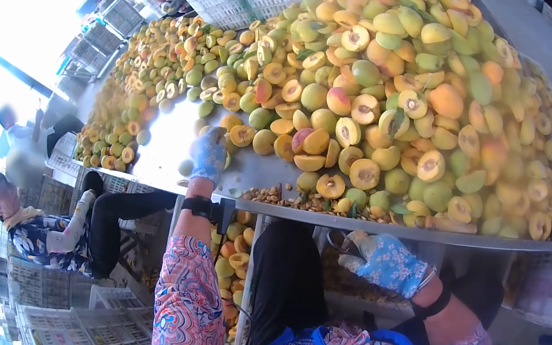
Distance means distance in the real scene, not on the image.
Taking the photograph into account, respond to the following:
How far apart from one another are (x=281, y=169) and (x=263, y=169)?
0.047 metres

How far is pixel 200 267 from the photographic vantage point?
1.042 feet

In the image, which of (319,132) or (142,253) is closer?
(319,132)

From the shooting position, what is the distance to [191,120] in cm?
71.0

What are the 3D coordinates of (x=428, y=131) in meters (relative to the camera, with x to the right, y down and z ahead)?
(0.274, -0.077, 0.324)

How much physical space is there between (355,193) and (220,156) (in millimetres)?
274

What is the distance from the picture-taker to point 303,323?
377 millimetres

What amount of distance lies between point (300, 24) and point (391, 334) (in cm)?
65.9

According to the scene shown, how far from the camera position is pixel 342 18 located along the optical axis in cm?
37.4

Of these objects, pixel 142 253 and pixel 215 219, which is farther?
pixel 142 253

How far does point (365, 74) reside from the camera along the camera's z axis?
1.243ft

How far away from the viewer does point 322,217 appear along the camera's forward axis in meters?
0.386

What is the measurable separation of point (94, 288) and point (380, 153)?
1.415 meters

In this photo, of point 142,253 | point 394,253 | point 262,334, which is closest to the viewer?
point 394,253

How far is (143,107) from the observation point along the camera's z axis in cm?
83.6

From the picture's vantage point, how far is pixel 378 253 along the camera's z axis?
0.278 meters

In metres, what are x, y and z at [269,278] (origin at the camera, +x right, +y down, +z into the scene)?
(-0.012, 0.213, 0.411)

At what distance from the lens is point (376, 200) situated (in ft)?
1.242

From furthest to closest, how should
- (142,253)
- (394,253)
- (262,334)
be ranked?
(142,253), (262,334), (394,253)

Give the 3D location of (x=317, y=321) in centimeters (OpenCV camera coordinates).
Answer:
(9.0, 31.5, 38.8)

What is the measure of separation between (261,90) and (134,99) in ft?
2.301

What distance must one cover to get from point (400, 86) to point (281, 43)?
374 mm
